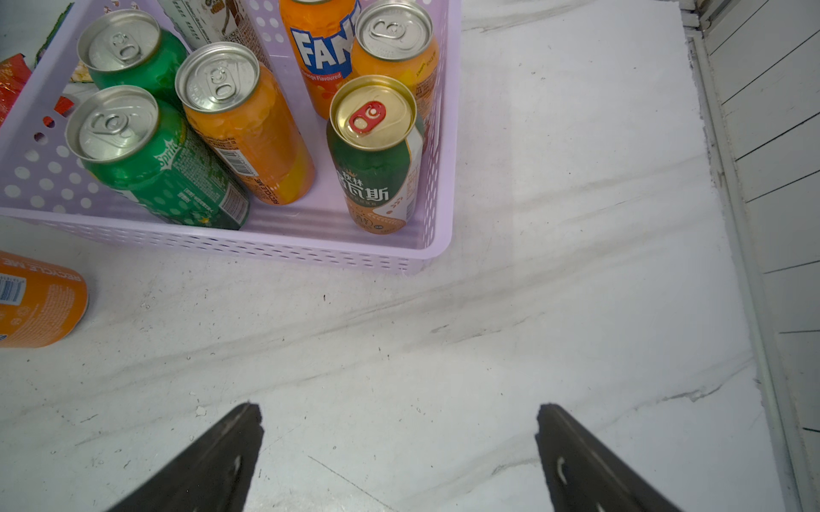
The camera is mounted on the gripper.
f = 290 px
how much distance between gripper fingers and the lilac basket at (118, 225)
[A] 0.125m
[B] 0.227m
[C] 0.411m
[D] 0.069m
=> B
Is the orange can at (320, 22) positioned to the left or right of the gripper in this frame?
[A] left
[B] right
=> A
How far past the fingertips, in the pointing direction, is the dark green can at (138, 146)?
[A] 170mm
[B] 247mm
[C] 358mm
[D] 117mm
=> D
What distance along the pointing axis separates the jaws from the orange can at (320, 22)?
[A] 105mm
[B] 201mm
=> B
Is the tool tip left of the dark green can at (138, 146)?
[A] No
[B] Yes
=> A
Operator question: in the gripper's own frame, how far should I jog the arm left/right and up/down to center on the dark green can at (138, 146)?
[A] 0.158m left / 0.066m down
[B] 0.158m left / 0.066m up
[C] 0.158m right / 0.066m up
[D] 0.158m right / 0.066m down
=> B
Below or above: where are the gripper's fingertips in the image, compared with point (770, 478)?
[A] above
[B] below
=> A
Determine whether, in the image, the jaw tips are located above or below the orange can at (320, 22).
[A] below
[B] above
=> A
